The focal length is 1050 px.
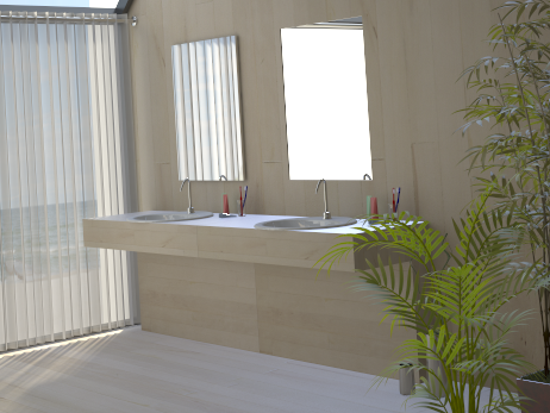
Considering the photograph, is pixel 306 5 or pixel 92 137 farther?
pixel 92 137

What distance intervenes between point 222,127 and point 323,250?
1.58 metres

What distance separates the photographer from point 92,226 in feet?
21.9

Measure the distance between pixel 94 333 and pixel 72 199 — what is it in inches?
36.3

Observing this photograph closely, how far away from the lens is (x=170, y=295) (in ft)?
22.3

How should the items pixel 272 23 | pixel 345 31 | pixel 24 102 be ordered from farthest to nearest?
pixel 24 102 → pixel 272 23 → pixel 345 31

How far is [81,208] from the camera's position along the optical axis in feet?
22.4

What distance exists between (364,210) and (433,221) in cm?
47

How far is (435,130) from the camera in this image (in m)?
5.18

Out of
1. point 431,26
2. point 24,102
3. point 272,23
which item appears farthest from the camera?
point 24,102

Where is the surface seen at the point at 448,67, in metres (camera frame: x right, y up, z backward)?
(0.84, 0.68, -5.08)

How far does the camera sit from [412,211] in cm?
535

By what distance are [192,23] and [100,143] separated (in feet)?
3.32

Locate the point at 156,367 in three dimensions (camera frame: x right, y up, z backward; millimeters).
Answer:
(-656, -881, -5978)

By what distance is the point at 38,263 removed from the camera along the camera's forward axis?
6632mm

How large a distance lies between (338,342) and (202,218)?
114cm

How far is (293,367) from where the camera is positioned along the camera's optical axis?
19.0ft

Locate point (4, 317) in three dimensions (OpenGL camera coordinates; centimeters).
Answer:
(-164, -66, -650)

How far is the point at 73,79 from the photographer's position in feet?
22.2

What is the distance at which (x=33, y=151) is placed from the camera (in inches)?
259

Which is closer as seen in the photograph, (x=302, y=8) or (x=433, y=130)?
(x=433, y=130)

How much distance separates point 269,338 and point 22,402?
56.5 inches

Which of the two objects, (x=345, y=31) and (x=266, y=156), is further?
(x=266, y=156)
